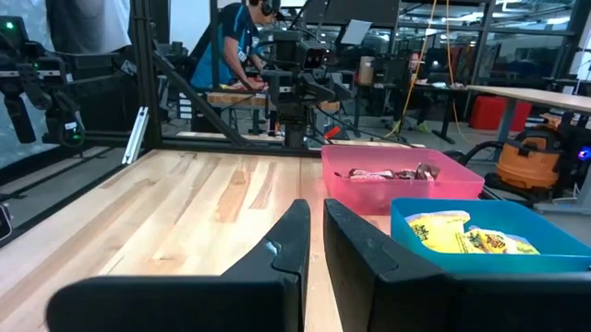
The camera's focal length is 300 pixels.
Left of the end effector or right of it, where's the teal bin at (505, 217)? Looks like right.
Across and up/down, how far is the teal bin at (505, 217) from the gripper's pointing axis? You'd move 283 mm right and 158 mm down.
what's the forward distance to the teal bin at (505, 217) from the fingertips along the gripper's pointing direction Around 267 mm forward.
